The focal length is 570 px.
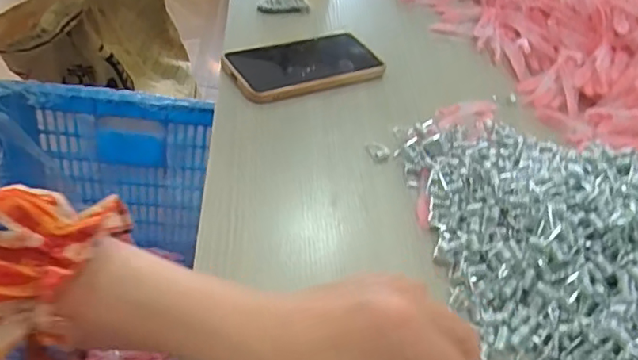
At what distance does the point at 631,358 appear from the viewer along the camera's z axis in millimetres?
354

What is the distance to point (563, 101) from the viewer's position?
1.976 feet

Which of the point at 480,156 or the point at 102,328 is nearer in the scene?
the point at 102,328

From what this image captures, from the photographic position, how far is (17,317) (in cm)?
28.9

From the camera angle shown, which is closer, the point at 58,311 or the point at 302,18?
the point at 58,311

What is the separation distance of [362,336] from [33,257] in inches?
6.74

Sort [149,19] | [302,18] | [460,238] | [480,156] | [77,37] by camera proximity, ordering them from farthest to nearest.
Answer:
[149,19] > [77,37] > [302,18] > [480,156] > [460,238]

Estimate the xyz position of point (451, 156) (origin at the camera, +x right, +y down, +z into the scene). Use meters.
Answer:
(0.112, -0.020, 0.481)

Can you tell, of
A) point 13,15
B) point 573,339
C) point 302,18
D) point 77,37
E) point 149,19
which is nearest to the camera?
point 573,339

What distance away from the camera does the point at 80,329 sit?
288 mm

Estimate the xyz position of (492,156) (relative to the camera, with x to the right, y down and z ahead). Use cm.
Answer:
(14.2, -1.9, 46.3)

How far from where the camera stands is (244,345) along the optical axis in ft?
0.886

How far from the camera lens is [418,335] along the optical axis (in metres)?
0.256

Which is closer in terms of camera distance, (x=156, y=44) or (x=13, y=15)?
(x=13, y=15)

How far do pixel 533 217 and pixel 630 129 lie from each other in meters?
0.251

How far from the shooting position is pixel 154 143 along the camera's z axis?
107.2 cm

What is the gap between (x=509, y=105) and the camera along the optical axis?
0.600 metres

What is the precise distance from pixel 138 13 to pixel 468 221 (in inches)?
45.31

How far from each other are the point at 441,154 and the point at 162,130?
0.695 metres

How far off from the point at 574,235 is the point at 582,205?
0.028 m

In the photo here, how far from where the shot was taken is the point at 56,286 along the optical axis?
0.902 ft

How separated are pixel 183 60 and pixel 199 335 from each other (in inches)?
52.58

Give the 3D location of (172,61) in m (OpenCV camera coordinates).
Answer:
(-0.388, -0.312, 1.500)
